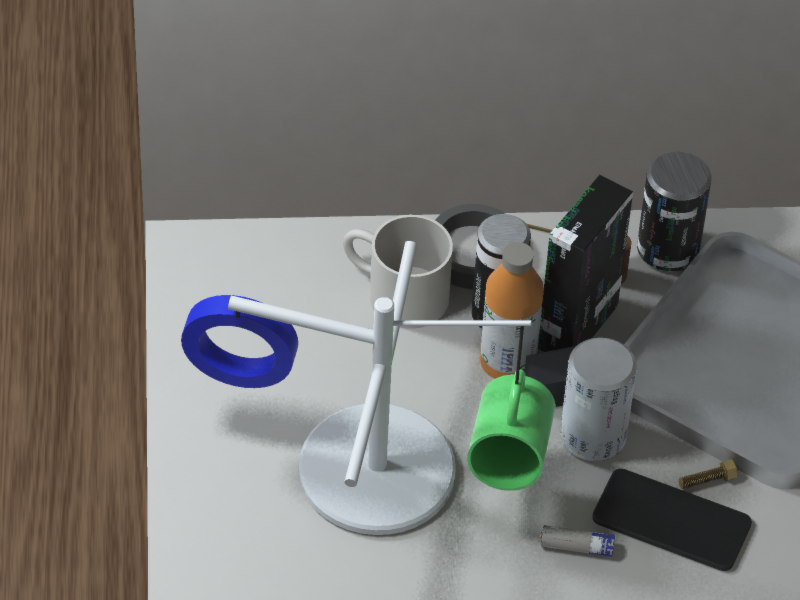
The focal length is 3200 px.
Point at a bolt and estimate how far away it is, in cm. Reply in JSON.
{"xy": [710, 475], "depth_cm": 315.0}
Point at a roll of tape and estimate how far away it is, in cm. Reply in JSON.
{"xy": [232, 363], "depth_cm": 308.8}
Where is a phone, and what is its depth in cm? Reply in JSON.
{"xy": [672, 519], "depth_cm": 312.1}
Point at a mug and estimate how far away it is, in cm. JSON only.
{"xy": [426, 268], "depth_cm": 331.4}
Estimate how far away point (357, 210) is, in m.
3.777
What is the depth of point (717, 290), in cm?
331.3
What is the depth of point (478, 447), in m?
3.062
